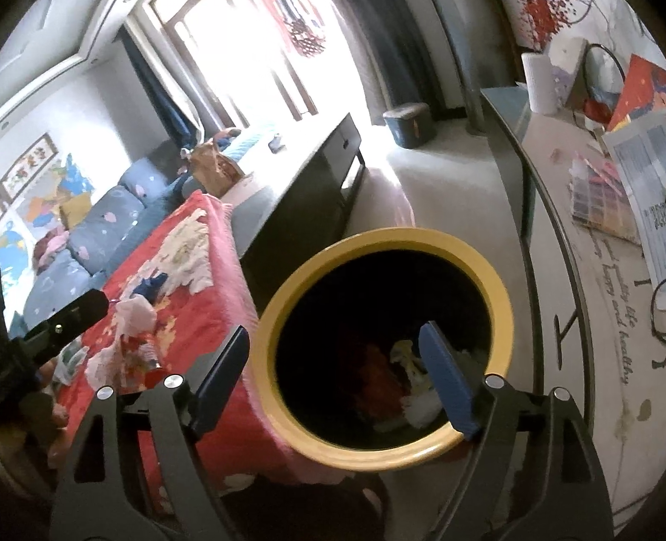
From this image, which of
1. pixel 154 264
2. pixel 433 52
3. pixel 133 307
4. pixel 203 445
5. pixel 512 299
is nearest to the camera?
pixel 203 445

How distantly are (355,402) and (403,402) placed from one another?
88 mm

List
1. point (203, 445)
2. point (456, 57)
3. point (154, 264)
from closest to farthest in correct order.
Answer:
1. point (203, 445)
2. point (154, 264)
3. point (456, 57)

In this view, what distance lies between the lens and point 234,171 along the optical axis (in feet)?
3.605

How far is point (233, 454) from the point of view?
0.491 feet

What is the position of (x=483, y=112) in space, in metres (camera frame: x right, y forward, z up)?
(0.664, 0.855, 0.685)

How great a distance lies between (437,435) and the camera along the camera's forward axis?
0.156m

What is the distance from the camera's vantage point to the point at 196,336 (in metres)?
0.245

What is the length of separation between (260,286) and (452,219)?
0.805 metres

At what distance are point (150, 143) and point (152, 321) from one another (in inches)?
139.93

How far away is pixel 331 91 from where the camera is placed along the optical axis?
89.89 inches

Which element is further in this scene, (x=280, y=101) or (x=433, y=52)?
(x=280, y=101)

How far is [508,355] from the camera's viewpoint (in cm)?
16.4

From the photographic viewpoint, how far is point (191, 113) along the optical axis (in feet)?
6.859

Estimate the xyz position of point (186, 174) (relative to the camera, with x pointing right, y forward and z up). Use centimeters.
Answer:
(-134.8, 203.1, 87.4)

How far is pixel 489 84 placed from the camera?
106.0 centimetres

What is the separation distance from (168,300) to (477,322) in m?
0.407

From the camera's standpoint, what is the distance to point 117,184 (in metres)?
2.149

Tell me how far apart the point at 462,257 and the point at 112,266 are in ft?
7.588

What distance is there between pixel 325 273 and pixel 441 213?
35.25 inches

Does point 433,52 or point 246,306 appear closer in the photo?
point 246,306

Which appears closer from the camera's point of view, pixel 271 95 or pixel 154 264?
pixel 154 264

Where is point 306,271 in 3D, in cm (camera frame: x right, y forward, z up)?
(-3.5, 33.8, -0.2)
